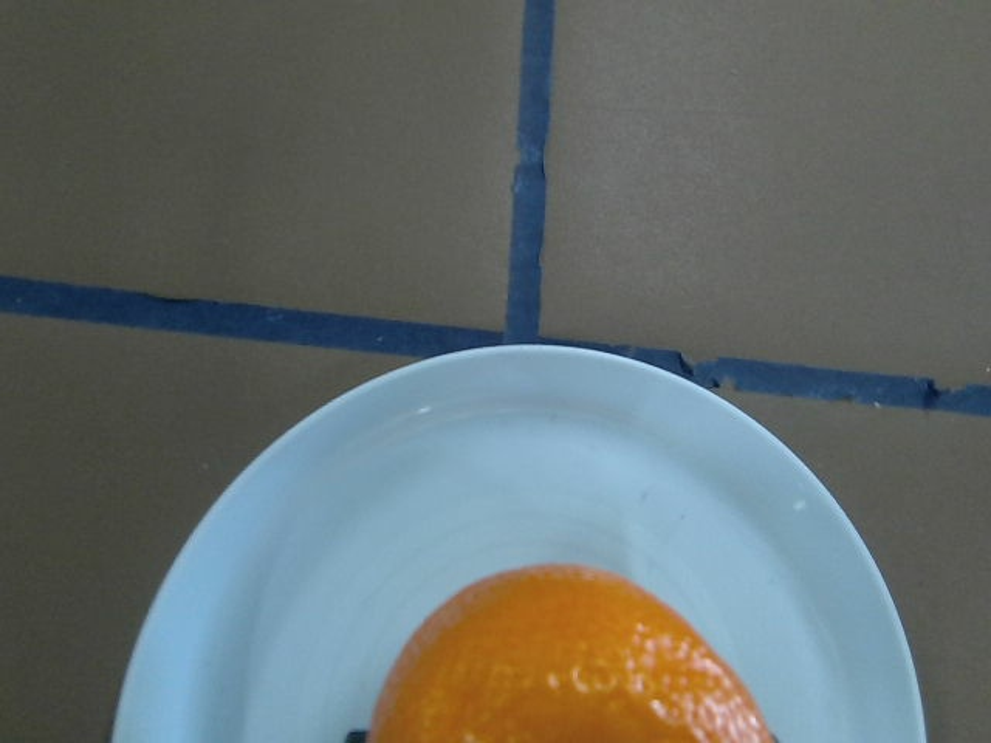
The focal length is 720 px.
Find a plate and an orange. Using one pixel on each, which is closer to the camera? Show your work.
Plate: pixel (511, 451), depth ≈ 19.1 cm
Orange: pixel (570, 663), depth ≈ 14.1 cm
Depths: 14.1 < 19.1
Answer: orange
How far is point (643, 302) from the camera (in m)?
0.212
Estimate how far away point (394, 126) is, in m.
0.214
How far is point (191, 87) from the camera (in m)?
0.208
